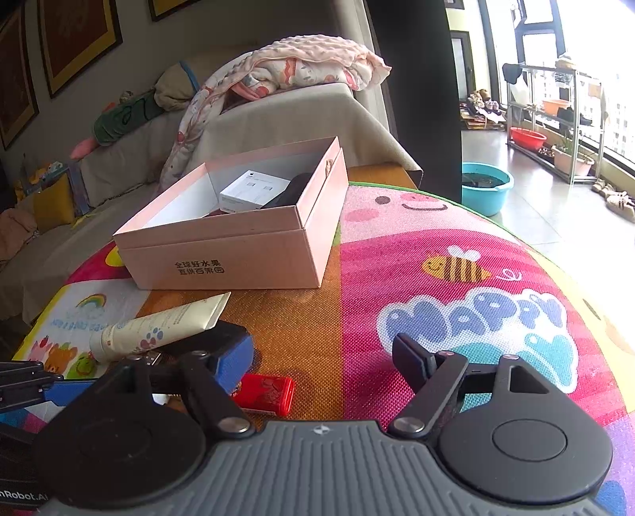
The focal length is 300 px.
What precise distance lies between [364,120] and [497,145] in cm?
235.3

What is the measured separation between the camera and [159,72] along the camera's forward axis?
3.214 feet

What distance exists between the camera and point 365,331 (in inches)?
7.02

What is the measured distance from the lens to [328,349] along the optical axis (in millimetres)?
173

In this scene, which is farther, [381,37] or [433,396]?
[381,37]

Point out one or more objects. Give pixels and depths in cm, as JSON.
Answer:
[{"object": "red packet", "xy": [264, 392], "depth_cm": 14.3}]

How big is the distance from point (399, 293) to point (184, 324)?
138 mm

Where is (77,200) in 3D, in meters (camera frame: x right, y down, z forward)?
(-1.271, -0.355, 1.129)

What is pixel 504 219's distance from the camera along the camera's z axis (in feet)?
3.939

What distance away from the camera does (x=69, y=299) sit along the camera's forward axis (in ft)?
0.944

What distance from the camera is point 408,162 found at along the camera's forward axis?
421mm

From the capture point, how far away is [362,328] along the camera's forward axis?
0.180 m

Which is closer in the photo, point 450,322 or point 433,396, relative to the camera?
point 433,396

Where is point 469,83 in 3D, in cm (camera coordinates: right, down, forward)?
(174.4, -217.2, 265.4)

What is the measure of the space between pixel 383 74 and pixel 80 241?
1.018 meters

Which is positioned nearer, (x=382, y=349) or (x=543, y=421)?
(x=543, y=421)

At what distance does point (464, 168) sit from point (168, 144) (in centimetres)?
141.4

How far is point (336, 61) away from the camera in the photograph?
427 mm
